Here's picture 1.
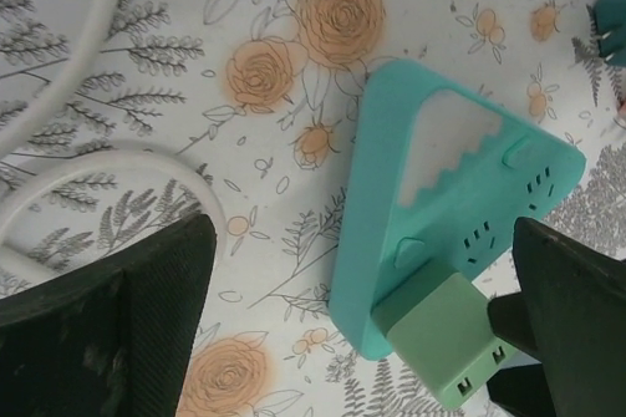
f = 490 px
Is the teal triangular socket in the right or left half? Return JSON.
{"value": "right"}

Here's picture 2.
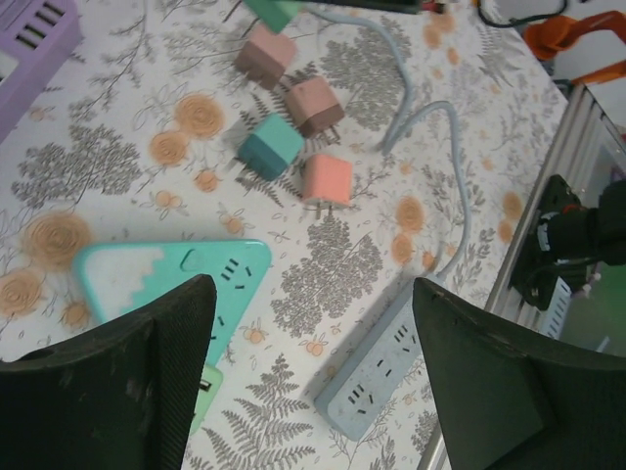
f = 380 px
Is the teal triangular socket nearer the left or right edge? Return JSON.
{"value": "left"}

